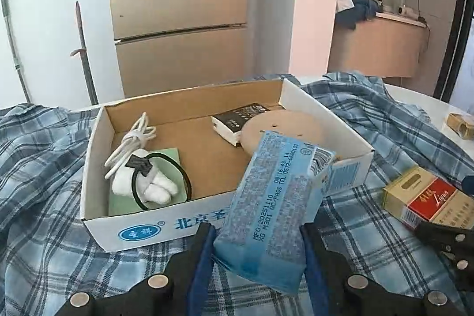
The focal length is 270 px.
**Question:** Please check if the blue tissue packet seen at [280, 191]'s width goes beyond 0.05m. Write 1 for yes and 0 for no.
**Answer:** 0

**Question:** The cardboard box seen at [418, 197] or the blue tissue packet seen at [280, 191]: which one is farther away from the camera? Answer in a sentence.
**Answer:** The cardboard box, it's more distant.

